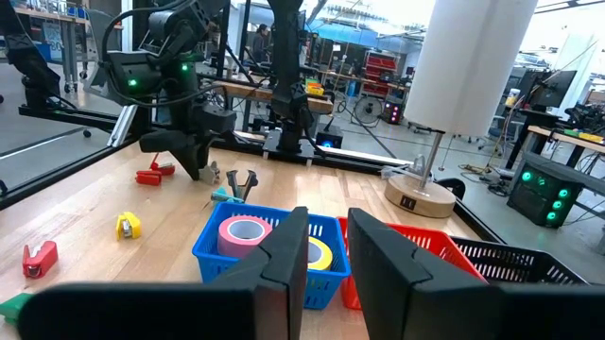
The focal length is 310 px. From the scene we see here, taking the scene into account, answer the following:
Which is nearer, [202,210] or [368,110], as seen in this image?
[202,210]

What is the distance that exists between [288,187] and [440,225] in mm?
294

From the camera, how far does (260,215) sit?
38.6 centimetres

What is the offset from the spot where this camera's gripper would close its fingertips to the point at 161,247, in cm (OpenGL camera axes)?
(-17.7, -7.4, -25.6)

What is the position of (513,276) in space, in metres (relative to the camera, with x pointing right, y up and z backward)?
(0.302, -0.150, -0.430)

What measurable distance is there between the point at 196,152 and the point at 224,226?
23.6 cm

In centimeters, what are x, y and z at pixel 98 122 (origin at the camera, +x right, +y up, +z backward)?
(-48.4, 11.6, -73.1)

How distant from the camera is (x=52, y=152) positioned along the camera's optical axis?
7.673 ft

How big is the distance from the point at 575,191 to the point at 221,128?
3.652 meters

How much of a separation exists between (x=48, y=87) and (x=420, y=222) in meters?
0.879

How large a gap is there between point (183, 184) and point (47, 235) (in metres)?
0.209

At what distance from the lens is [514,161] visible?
3.927 m

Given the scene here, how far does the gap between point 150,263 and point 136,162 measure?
0.307 meters

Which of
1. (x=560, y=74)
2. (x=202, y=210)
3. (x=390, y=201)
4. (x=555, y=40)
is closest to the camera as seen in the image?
(x=202, y=210)

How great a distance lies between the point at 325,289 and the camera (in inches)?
11.76

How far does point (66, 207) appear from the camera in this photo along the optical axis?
1.334 ft

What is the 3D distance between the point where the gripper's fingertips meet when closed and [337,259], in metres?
0.233

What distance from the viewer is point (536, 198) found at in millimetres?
3083

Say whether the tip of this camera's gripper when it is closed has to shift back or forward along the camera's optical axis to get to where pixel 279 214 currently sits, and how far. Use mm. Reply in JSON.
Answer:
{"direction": "forward", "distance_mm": 277}

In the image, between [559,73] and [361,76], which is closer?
[559,73]

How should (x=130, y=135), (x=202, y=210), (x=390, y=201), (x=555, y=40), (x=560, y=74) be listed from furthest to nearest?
(x=555, y=40) > (x=560, y=74) > (x=130, y=135) > (x=390, y=201) > (x=202, y=210)

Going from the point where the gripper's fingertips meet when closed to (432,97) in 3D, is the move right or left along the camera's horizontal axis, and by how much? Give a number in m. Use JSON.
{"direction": "right", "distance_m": 0.224}

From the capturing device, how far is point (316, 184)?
2.125ft

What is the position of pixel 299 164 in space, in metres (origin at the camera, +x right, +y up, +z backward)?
(-0.003, 0.014, -0.747)

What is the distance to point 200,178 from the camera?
1.858 feet

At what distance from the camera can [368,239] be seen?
8.3cm

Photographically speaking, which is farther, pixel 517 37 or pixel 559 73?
pixel 559 73
